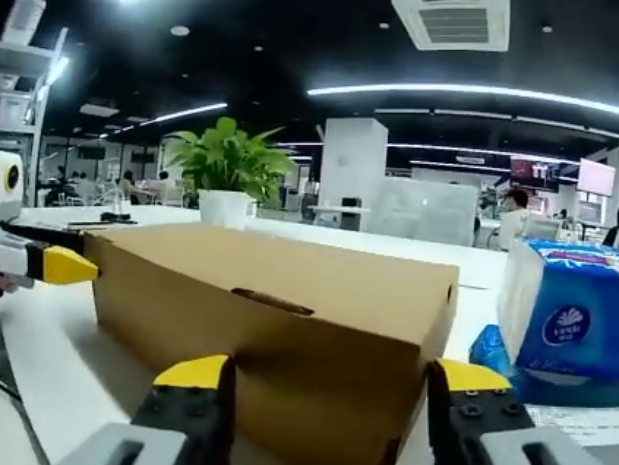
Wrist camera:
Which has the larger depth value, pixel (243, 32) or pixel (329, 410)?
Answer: Measured from the camera, the farther of pixel (243, 32) and pixel (329, 410) is pixel (243, 32).
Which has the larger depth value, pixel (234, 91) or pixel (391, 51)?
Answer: Measured from the camera, the farther of pixel (234, 91) and pixel (391, 51) is pixel (234, 91).
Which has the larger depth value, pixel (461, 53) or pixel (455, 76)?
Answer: Measured from the camera, the farther of pixel (461, 53) and pixel (455, 76) is pixel (455, 76).
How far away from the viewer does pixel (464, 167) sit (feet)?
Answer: The picture puts pixel (464, 167) at a depth of 15.9 ft.
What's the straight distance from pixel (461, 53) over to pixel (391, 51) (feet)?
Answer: Taking depth into account, pixel (461, 53) and pixel (391, 51) are 2.6 ft apart.
